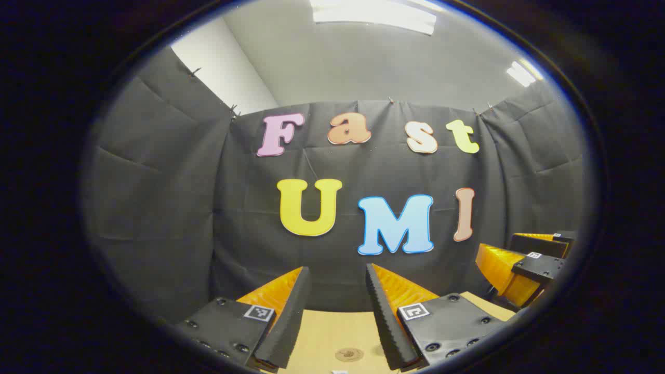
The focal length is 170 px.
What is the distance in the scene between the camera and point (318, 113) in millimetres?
1188

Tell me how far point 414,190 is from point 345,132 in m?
0.610

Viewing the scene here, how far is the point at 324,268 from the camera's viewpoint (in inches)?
29.21

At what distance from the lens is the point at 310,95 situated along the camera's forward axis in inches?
124.22

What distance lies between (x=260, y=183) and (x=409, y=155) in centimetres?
92.2

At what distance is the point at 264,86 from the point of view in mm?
2765

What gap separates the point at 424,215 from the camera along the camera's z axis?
28.68 inches

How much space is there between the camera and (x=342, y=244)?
2.528ft

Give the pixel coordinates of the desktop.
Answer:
(321, 333)

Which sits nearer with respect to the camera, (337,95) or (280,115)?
(280,115)

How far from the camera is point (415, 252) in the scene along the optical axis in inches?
27.32

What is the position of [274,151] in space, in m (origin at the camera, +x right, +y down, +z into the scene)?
(-0.414, -0.298, 1.070)

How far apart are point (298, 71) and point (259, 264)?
3.761 meters

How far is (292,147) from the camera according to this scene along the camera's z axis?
104.5 centimetres

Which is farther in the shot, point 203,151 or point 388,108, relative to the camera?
point 388,108

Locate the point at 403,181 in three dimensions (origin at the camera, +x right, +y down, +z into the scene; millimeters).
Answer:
(376, -46, 822)

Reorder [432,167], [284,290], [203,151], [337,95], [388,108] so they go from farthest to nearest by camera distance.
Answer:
[337,95] > [388,108] > [203,151] > [432,167] > [284,290]

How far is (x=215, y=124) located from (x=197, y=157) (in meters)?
0.488
